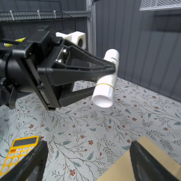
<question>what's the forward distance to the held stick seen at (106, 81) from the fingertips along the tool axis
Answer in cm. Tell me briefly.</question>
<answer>The held stick seen at (106, 81) is 5.0 centimetres ahead.</answer>
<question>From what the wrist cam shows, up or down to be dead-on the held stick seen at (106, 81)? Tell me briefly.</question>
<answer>It's up.</answer>
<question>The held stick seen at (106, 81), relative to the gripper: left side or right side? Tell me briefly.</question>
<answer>My answer: right.</answer>
